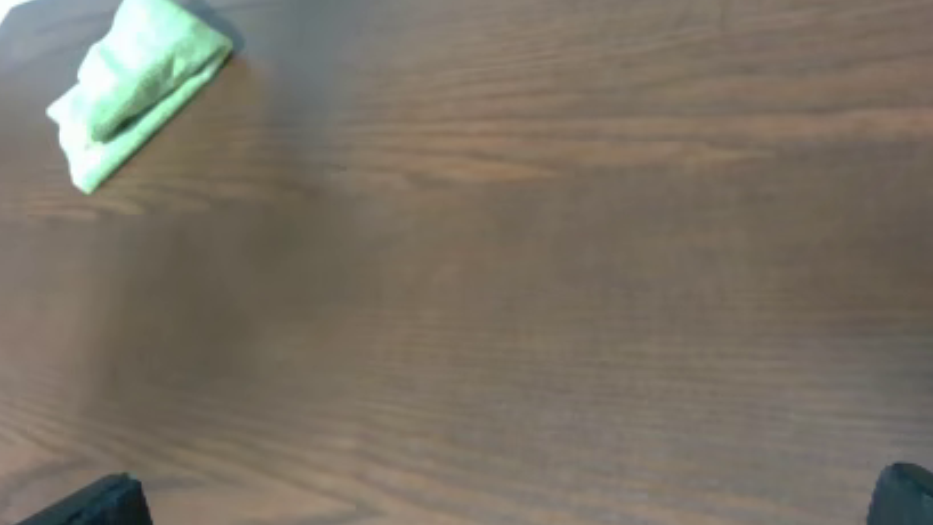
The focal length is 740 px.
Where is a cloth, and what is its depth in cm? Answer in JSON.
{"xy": [149, 65], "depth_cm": 59.9}
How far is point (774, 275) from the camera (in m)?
0.309
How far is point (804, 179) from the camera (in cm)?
32.3
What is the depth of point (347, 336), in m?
0.405
